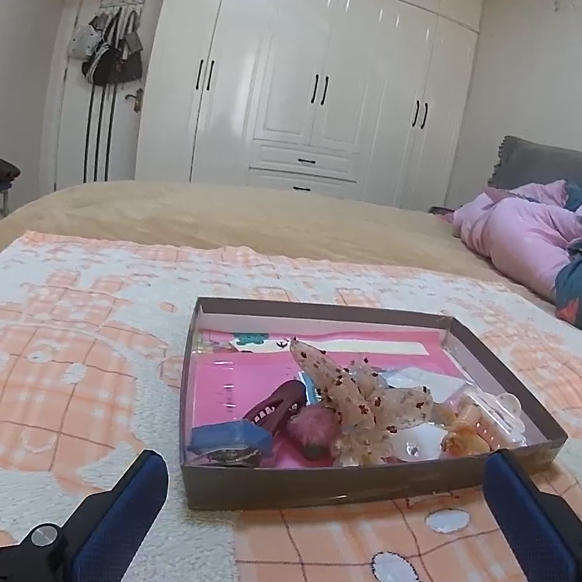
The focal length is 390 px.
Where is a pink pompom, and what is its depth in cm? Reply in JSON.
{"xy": [314, 426], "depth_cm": 25.6}
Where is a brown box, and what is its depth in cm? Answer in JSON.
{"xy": [213, 489], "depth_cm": 20.1}
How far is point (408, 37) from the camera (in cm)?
215.2
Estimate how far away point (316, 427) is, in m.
0.26
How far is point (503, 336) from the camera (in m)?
0.53
